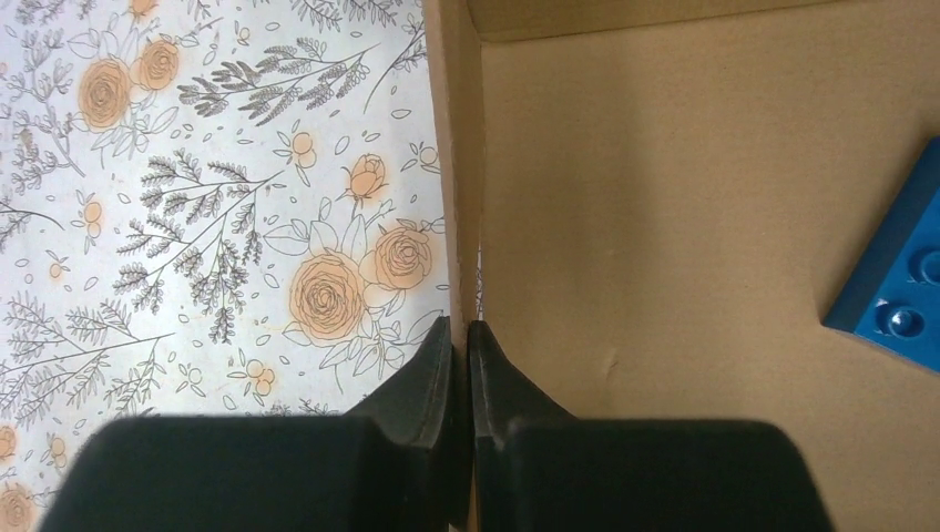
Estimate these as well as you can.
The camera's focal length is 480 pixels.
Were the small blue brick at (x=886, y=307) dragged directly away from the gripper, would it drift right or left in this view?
right

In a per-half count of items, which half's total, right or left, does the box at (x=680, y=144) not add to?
left

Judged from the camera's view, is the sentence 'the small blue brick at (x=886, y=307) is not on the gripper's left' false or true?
true

